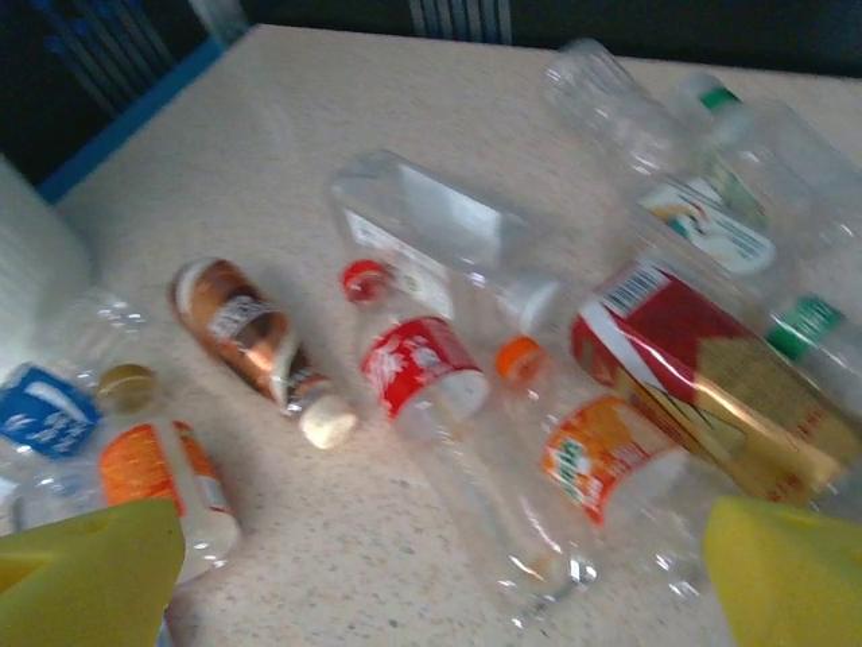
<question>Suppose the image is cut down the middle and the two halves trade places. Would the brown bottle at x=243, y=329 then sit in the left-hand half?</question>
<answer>no</answer>
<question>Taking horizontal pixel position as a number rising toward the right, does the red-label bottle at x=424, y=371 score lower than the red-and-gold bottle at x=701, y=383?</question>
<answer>yes</answer>
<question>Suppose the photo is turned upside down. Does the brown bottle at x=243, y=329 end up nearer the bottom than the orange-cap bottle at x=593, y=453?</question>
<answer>yes</answer>
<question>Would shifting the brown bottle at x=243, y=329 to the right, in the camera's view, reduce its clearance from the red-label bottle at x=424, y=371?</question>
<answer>yes</answer>
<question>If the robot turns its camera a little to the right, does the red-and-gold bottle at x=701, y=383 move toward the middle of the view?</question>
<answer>yes</answer>
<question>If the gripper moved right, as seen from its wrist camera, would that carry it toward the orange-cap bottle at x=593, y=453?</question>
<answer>yes</answer>
